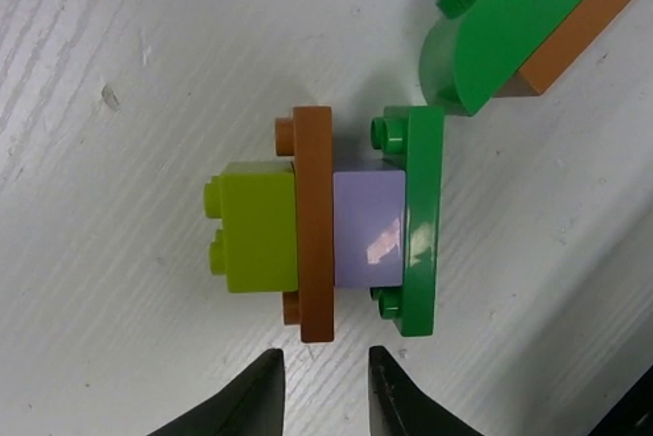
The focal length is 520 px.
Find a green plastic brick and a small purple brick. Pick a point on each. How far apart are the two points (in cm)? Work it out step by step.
Green plastic brick: pixel (252, 196), depth ≈ 13.3 cm
Small purple brick: pixel (370, 190), depth ≈ 13.6 cm
Difference in the image plane ≈ 3.0 cm
Depth difference = 13.6 - 13.3 = 0.3 cm
Total distance = √(difference in the image plane² + depth difference²) = √(3.0² + 0.3²) = 3.0 cm
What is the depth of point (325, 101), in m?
0.157
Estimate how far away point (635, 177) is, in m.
0.178
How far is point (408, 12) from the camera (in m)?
0.151
